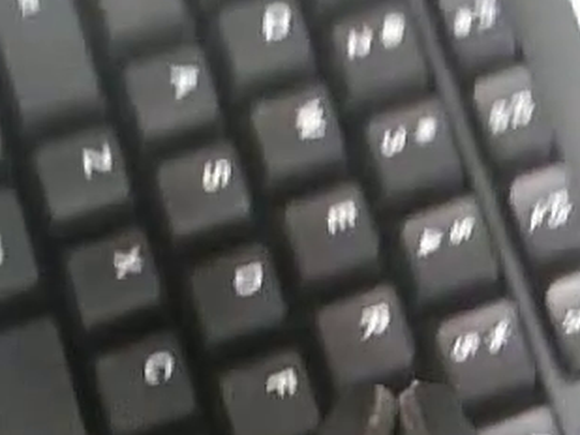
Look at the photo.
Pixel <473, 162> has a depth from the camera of 165 millimetres.
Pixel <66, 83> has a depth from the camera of 171 millimetres.
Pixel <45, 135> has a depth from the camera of 170 millimetres.
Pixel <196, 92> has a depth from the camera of 169 millimetres.
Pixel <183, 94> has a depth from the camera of 169 millimetres.
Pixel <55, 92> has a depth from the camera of 171 millimetres.
